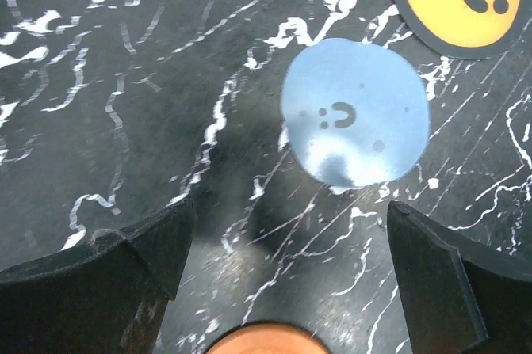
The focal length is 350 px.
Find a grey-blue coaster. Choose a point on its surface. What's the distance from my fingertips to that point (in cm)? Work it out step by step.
Where the fingertips would meet: at (288, 208), depth ≈ 14.9 cm
Grey-blue coaster: at (354, 100), depth ≈ 19.6 cm
Forward = object depth − fingertip depth = 19.6 − 14.9 = 4.7 cm
Right of the fingertips ≈ 3.5 cm
Down from the fingertips ≈ -5.5 cm
Total distance = √(forward² + right² + down²) = √(4.7² + 3.5² + (-5.5)²) = 8.0 cm
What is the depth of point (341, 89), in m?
0.195
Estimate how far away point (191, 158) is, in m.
0.191
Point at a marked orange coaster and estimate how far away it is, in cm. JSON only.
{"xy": [262, 338], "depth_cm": 19.4}
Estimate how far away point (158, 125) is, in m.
0.189
